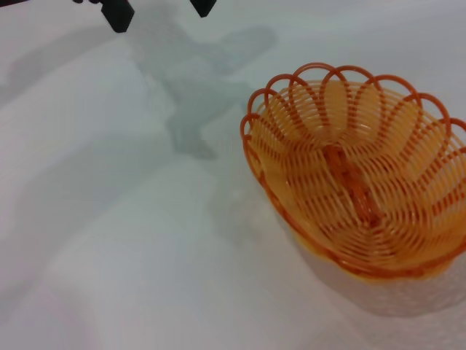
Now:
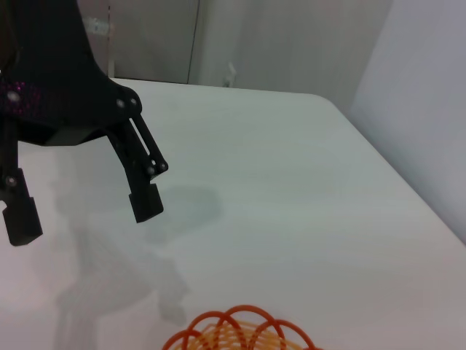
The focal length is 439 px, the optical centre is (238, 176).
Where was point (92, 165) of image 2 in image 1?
[154, 36]
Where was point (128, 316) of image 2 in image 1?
[221, 121]
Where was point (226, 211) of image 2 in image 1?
[278, 38]
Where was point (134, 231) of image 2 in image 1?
[205, 71]
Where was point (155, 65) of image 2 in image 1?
out of view
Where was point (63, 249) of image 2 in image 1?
[155, 94]
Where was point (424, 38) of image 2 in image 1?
out of view
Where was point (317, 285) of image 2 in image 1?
[375, 67]
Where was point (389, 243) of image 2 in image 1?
[438, 21]
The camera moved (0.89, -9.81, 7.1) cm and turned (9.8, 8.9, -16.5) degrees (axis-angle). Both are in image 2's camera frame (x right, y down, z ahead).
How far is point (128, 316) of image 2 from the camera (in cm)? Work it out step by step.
Match in image 1: (221, 121)
Lens distortion: small
Corrected for the turn = (221, 121) rotated by (-9.8, -8.9, 16.5) degrees = (159, 183)
Disparity in y = 183 - 316 = -133 px
Pixels from centre = 183 - 176 = 7 px
Depth = (focal length * move down - pixels from centre * move ahead) / disparity = (439 * (-9.81) - 7 * 7.1) / (-133) = (-4306.59 - 49.7) / (-133) = -4356.29 / (-133) = 32.8 cm
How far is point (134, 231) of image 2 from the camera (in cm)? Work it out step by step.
Match in image 1: (205, 71)
Lens distortion: small
Corrected for the turn = (205, 71) rotated by (-9.8, -8.9, 16.5) degrees = (158, 131)
Disparity in y = 131 - 231 = -100 px
Pixels from centre = 131 - 176 = -45 px
Depth = (focal length * move down - pixels from centre * move ahead) / disparity = (439 * (-9.81) - (-45) * 7.1) / (-100) = (-4306.59 - (-319.5)) / (-100) = -3987.09 / (-100) = 39.9 cm
